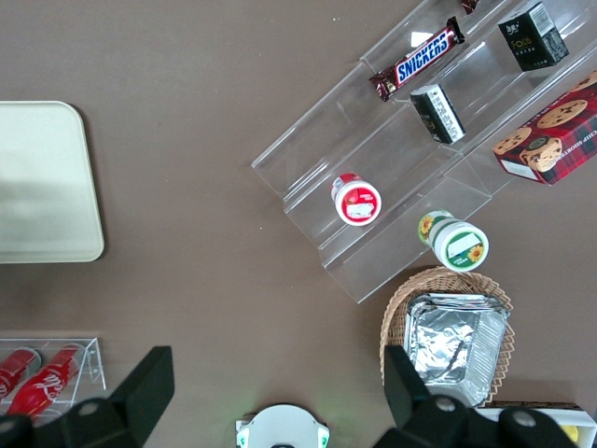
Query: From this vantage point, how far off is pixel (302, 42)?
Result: 532 mm
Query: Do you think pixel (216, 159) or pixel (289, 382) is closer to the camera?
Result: pixel (216, 159)
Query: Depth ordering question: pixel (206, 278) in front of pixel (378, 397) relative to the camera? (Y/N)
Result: Y
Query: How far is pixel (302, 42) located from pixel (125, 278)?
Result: 477 mm
